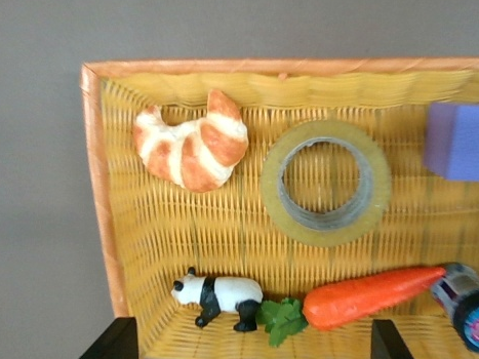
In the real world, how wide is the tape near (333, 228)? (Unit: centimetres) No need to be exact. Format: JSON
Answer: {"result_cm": 11}
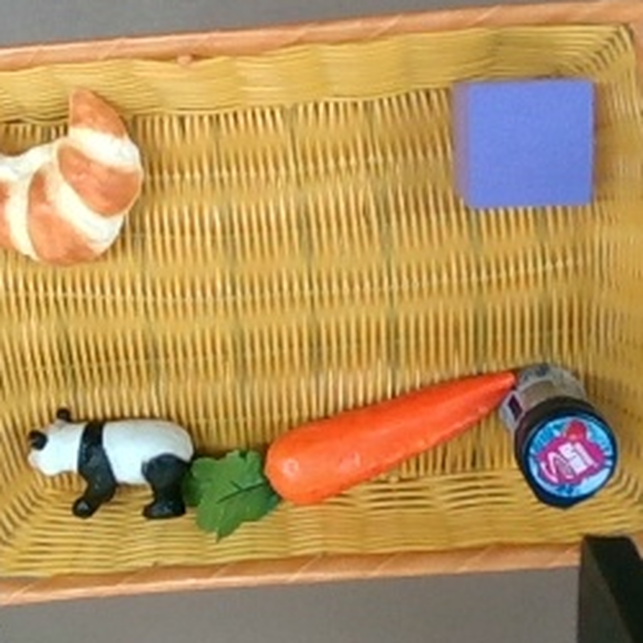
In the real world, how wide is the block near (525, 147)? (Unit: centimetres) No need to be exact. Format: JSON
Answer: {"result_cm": 7}
